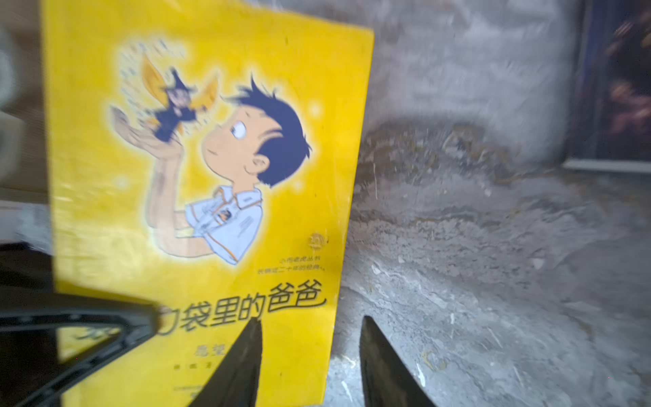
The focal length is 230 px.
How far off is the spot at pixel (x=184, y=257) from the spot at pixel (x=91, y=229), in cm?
4.7
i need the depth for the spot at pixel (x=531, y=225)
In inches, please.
5.4
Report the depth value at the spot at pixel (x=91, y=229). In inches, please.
4.7
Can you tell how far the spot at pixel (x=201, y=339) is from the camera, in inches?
5.4
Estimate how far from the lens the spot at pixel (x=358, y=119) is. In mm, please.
139
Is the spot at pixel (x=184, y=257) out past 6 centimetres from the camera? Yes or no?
yes
